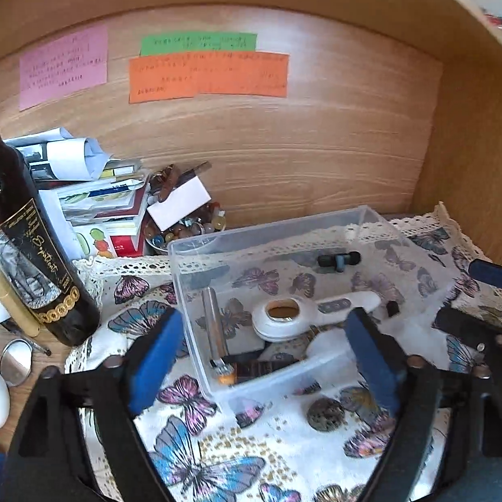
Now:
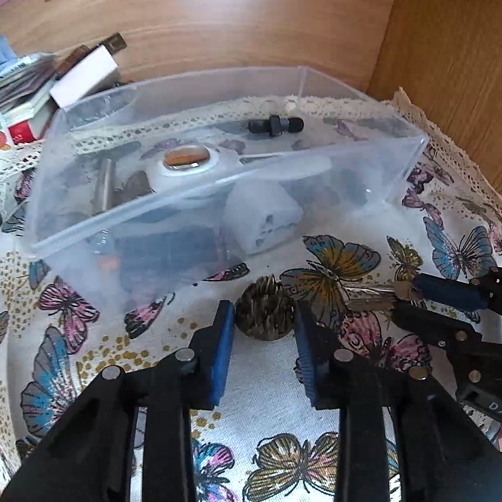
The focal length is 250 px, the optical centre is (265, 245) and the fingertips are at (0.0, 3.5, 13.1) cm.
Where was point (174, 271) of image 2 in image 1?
[272, 389]
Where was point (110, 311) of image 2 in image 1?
[225, 411]
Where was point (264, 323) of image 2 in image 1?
[329, 422]
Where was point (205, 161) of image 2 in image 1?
[296, 316]
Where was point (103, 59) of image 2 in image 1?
[196, 189]
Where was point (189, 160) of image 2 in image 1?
[284, 313]
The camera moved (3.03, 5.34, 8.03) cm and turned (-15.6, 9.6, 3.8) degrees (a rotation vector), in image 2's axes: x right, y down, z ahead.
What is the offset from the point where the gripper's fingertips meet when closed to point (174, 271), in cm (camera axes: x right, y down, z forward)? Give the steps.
Same point in image 1: (272, 389)
Lens distortion: too large to triangulate
Depth: about 12.0 cm
Right of the camera: about -4.6 cm
Down from the camera: about 1.3 cm
From the fingertips = (right, down, depth) - fingertips = (-4.6, 1.3, 12.0) - (0.0, 3.5, 13.1) = (-4.6, -2.2, -1.1) cm
Would the fingertips close on that exact spot? no
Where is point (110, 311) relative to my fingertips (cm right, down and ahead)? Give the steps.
Same point in image 1: (225, 411)
Lens distortion: too large to triangulate
Depth: about 11.3 cm
Right of the camera: about -8.4 cm
Down from the camera: about 3.5 cm
From the fingertips = (right, down, depth) - fingertips = (-8.4, 3.5, 11.3) - (0.0, 3.5, 13.1) = (-8.4, 0.0, -1.8) cm
Would the fingertips close on that exact spot? no
